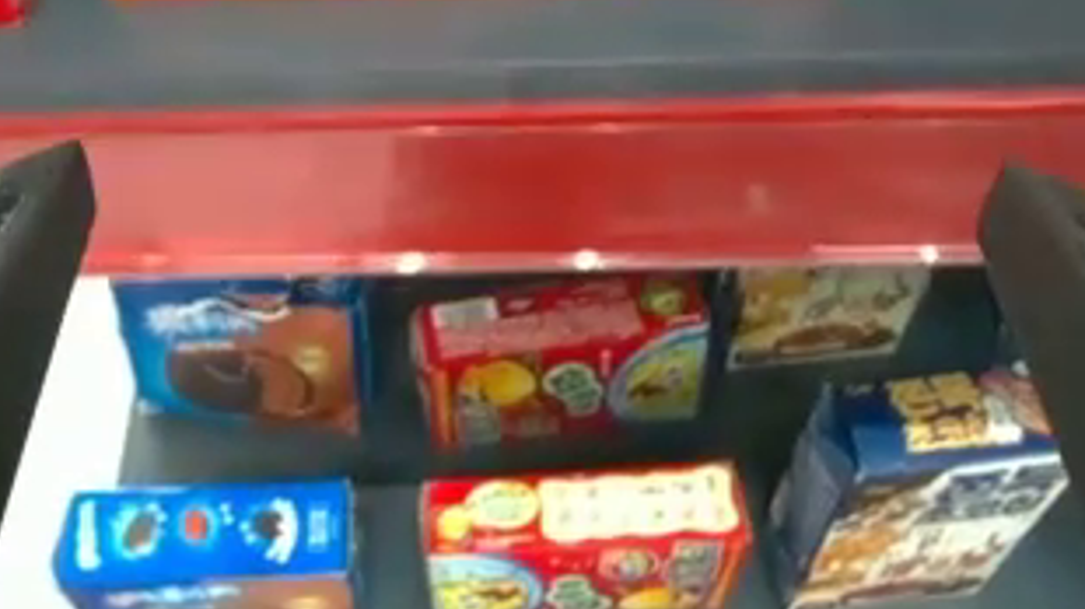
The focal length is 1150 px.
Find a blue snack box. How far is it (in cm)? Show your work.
Position in the image: (201, 565)
Edges: (57, 574), (351, 562)
Apparent span = √((351 − 57)² + (574 − 562)²) = 294 px
Actual span ≈ 13.2 cm
Distance = focal length × actual span / apparent span = 1150 × 13.2 / 294 = 51.6 cm
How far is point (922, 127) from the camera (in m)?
0.252
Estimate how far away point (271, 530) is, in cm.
51.8
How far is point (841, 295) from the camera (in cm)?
60.8
